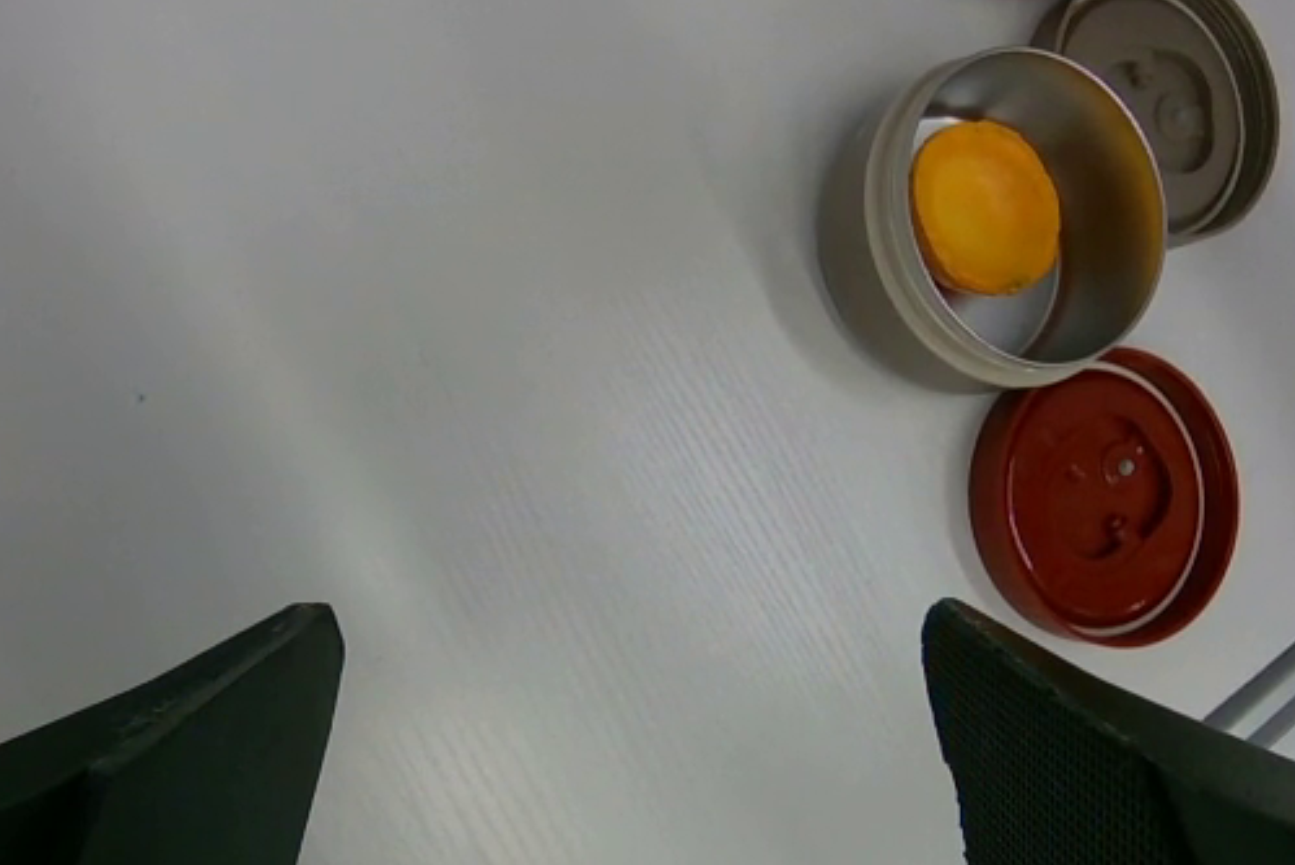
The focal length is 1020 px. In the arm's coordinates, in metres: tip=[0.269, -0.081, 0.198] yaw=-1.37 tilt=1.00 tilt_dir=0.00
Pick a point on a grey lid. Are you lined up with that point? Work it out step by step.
Grey lid: pixel (1153, 27)
Where the gripper would land, going straight down: (459, 612)
Offset right in the picture ≈ 0.283 m
Offset up in the picture ≈ 0.239 m
Picture right, in the arm's axes = (cos(yaw), sin(yaw)) = (cos(-1.37), sin(-1.37)) = (0.199, -0.980)
Picture up, in the arm's axes = (-sin(yaw), cos(yaw)) = (0.980, 0.199)
Move = offset right × picture right + offset up × picture up = 0.283 × (0.199, -0.980) + 0.239 × (0.980, 0.199) = (0.291, -0.230) m
Goal = tip + move = (0.269, -0.081) + (0.291, -0.230) = (0.560, -0.311) m
Length of the move = √(0.291² + (-0.230)²) = 0.371 m
Lined up (within 0.02 m)? 0.371 ≥ 0.02, so no
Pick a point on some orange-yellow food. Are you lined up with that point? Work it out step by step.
Orange-yellow food: pixel (984, 196)
Where the gripper would land, going straight down: (459, 612)
Offset right in the picture ≈ 0.180 m
Offset up in the picture ≈ 0.145 m
Picture right, in the arm's axes = (cos(yaw), sin(yaw)) = (cos(-1.37), sin(-1.37)) = (0.199, -0.980)
Picture up, in the arm's axes = (-sin(yaw), cos(yaw)) = (0.980, 0.199)
Move = offset right × picture right + offset up × picture up = 0.180 × (0.199, -0.980) + 0.145 × (0.980, 0.199) = (0.178, -0.148) m
Goal = tip + move = (0.269, -0.081) + (0.178, -0.148) = (0.447, -0.229) m
Length of the move = √(0.178² + (-0.148)²) = 0.231 m
Lined up (within 0.02 m)? 0.231 ≥ 0.02, so no
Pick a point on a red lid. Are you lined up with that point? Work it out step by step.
Red lid: pixel (1106, 502)
Where the gripper would land, going straight down: (459, 612)
Offset right in the picture ≈ 0.255 m
Offset up in the picture ≈ 0.041 m
Picture right, in the arm's axes = (cos(yaw), sin(yaw)) = (cos(-1.37), sin(-1.37)) = (0.199, -0.980)
Picture up, in the arm's axes = (-sin(yaw), cos(yaw)) = (0.980, 0.199)
Move = offset right × picture right + offset up × picture up = 0.255 × (0.199, -0.980) + 0.041 × (0.980, 0.199) = (0.091, -0.242) m
Goal = tip + move = (0.269, -0.081) + (0.091, -0.242) = (0.360, -0.323) m
Length of the move = √(0.091² + (-0.242)²) = 0.259 m
Lined up (within 0.02 m)? 0.259 ≥ 0.02, so no
